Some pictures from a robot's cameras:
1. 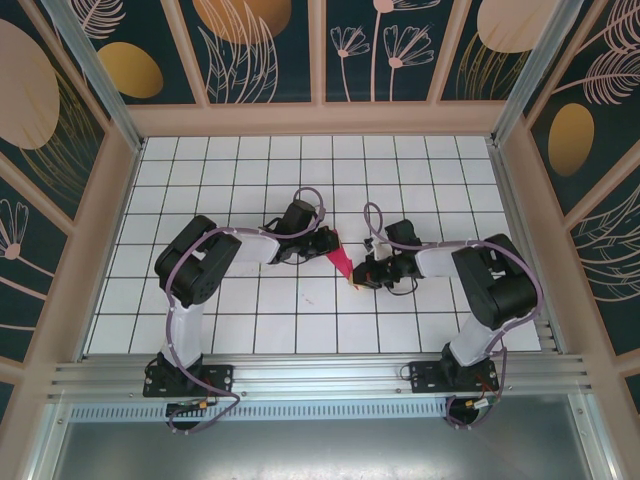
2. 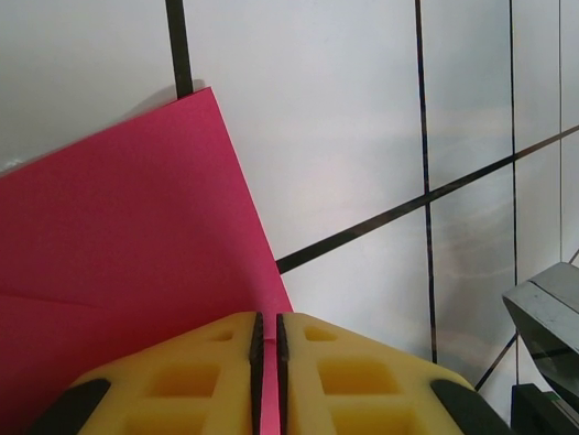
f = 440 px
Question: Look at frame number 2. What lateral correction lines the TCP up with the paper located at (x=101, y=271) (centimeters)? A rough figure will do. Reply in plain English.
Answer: That's 3 centimetres left.

